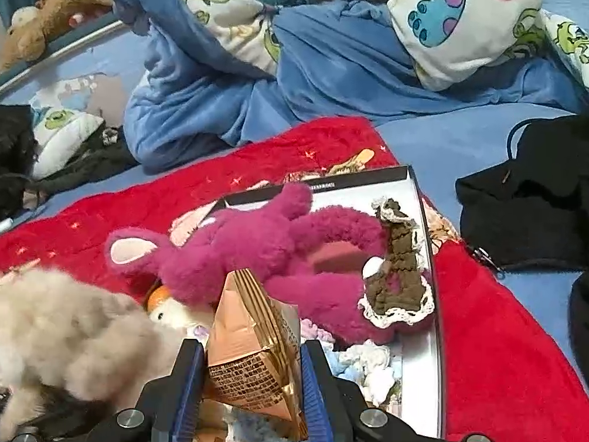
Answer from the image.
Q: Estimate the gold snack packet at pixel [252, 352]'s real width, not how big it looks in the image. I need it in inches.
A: Something like 1.1 in.
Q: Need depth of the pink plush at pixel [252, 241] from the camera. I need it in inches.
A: Its depth is about 9.1 in.
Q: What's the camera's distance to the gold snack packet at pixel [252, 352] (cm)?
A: Somewhere near 10.4 cm.
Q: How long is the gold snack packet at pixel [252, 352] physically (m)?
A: My estimate is 0.049 m.
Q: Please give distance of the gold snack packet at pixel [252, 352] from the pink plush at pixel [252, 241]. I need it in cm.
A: The distance is about 13.1 cm.
